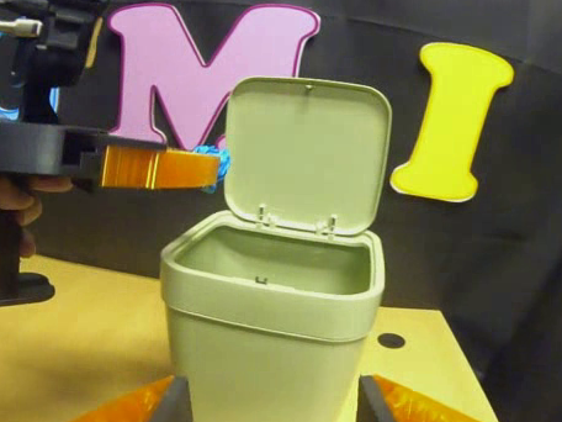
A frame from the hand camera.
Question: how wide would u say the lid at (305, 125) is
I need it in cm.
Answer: 18.3 centimetres

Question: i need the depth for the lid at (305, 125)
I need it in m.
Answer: 0.434 metres

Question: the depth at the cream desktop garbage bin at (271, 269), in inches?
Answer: 20.4 inches

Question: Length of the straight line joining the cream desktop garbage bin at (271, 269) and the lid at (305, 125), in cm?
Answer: 21.6 centimetres

